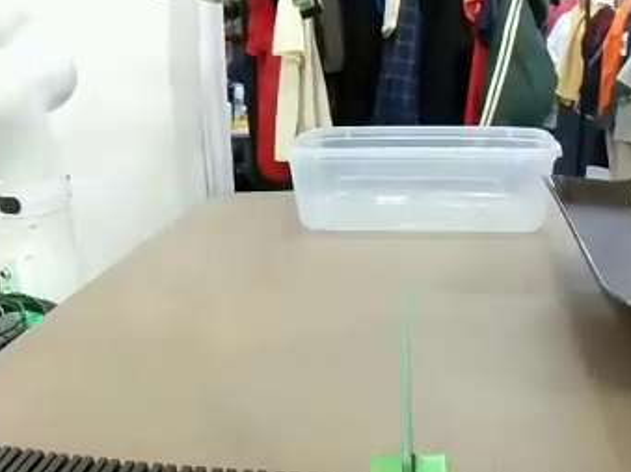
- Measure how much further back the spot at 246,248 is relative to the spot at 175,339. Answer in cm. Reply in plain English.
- The offset in depth of the spot at 246,248 relative to the spot at 175,339 is 23.9 cm.
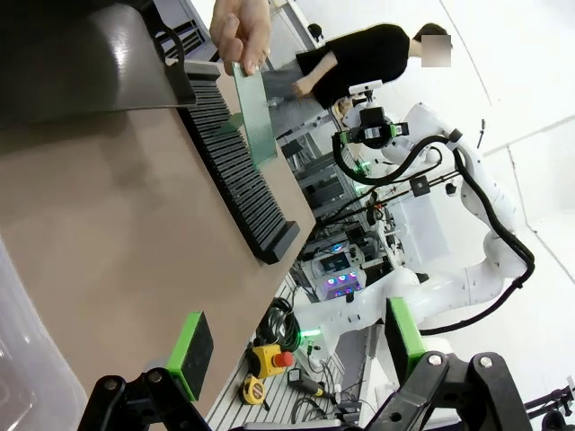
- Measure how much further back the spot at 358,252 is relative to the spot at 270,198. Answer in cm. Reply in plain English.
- The offset in depth of the spot at 358,252 relative to the spot at 270,198 is 201.8 cm.
